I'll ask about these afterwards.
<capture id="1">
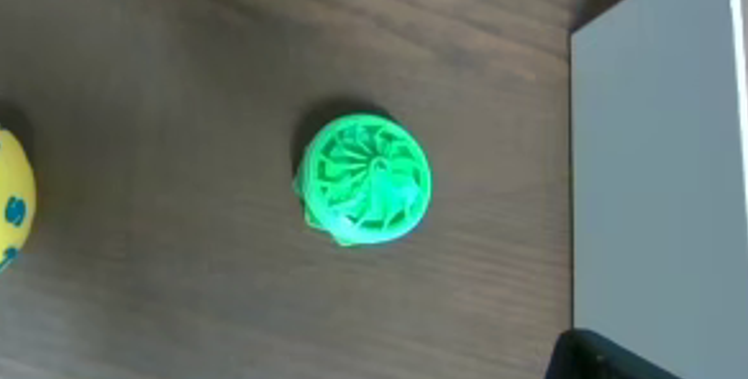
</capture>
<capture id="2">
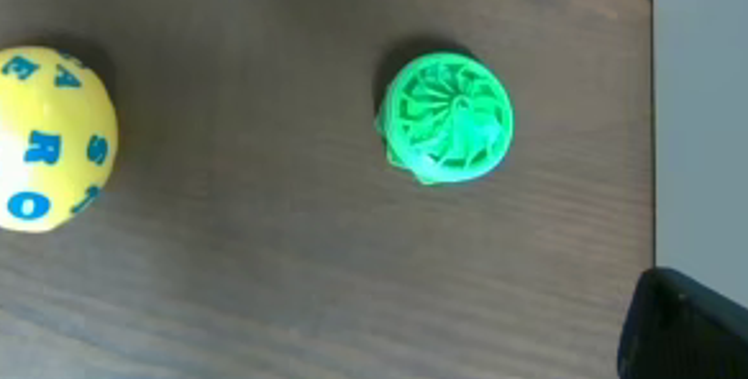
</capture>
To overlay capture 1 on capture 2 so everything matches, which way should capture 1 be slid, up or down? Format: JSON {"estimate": "up"}
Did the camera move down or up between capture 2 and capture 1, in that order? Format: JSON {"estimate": "up"}
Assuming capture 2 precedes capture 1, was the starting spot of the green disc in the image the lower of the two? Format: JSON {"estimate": "no"}
